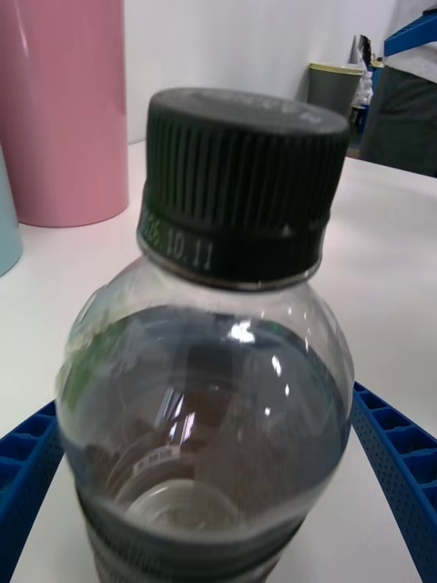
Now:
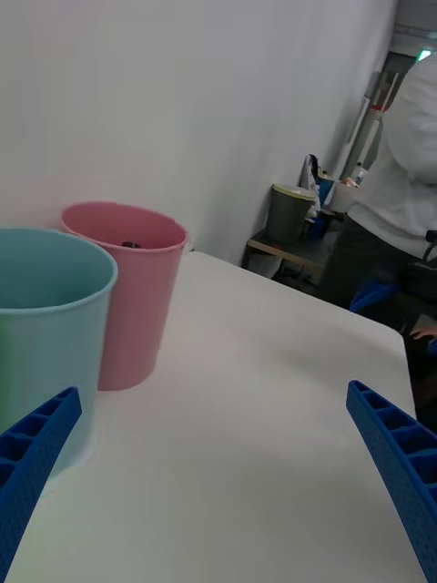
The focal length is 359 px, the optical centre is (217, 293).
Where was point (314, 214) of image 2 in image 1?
[365, 101]
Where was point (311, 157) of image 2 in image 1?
[362, 38]
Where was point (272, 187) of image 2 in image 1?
[310, 66]
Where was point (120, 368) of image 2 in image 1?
[60, 188]
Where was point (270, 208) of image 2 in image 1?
[309, 94]
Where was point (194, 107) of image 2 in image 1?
out of view
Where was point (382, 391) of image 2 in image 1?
out of view
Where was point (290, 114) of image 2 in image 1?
out of view
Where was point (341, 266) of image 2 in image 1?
[396, 136]
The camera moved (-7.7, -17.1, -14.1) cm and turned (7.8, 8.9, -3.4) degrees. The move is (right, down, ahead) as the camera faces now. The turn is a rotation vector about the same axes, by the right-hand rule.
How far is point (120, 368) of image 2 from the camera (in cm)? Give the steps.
Same point in image 1: (60, 188)
Lens distortion: small
Corrected for the turn = (60, 188) rotated by (-7.8, -8.9, 3.4) degrees = (0, 222)
Shift in y = 222 − 368 = -146 px
Pixels from centre = 222 − 293 = -71 px
Depth = (focal length × move down − pixels from centre × move ahead) ÷ shift = (359 × (-17.1) − (-71) × (-14.1)) ÷ (-146) = (-6138.9 − 1001.1) ÷ (-146) = -7140 ÷ (-146) = 48.9 cm
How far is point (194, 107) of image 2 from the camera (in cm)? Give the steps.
Same point in image 1: out of view, so can't triangulate
Estimated depth ≈ 73.7 cm
